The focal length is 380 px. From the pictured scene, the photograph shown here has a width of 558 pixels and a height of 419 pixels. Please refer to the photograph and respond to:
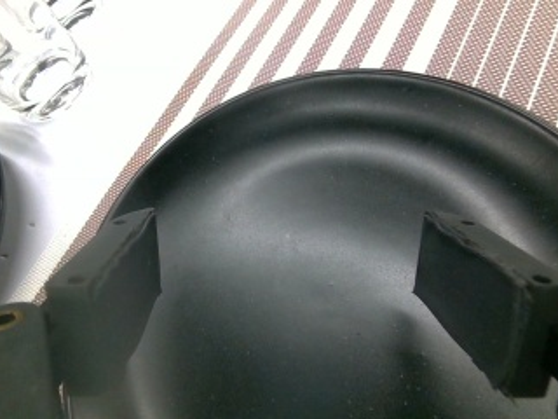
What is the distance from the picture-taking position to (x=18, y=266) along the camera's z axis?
205 mm

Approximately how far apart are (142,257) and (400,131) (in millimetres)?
130

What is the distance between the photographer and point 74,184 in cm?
22.3

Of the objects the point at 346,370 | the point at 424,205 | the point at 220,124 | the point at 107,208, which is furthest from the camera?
the point at 107,208

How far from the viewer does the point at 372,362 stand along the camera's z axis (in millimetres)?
141

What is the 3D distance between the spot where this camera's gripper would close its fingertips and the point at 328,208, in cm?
6.3

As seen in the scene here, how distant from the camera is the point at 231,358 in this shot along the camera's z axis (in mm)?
152

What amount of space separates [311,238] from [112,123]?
157 mm

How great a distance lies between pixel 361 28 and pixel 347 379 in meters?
0.192

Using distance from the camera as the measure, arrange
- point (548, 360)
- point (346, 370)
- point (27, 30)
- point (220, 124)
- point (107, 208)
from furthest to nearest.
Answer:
point (27, 30)
point (107, 208)
point (220, 124)
point (346, 370)
point (548, 360)

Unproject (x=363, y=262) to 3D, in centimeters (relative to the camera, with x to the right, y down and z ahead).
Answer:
(3.5, 2.2, 15.9)

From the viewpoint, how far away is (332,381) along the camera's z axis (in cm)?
14.2

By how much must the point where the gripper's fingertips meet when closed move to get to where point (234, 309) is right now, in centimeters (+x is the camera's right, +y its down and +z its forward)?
(-2.1, 3.6, 4.8)

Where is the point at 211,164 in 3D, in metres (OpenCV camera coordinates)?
(-0.033, -0.022, 0.186)

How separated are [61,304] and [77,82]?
249mm

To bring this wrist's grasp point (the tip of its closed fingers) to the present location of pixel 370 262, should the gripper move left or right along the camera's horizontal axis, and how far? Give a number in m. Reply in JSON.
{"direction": "right", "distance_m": 0.036}

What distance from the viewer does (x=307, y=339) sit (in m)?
0.150

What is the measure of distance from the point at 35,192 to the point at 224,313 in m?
0.154

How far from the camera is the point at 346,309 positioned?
0.152 m

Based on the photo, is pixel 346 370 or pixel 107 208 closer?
pixel 346 370

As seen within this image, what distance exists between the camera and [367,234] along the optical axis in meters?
0.163

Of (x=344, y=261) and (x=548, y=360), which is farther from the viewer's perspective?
(x=344, y=261)

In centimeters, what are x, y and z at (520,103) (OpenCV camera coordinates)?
(11.3, -4.9, 18.3)

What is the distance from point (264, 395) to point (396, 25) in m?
0.207

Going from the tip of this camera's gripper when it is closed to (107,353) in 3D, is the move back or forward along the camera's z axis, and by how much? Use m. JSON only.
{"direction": "back", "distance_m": 0.043}

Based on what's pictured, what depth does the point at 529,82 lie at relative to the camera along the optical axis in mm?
187
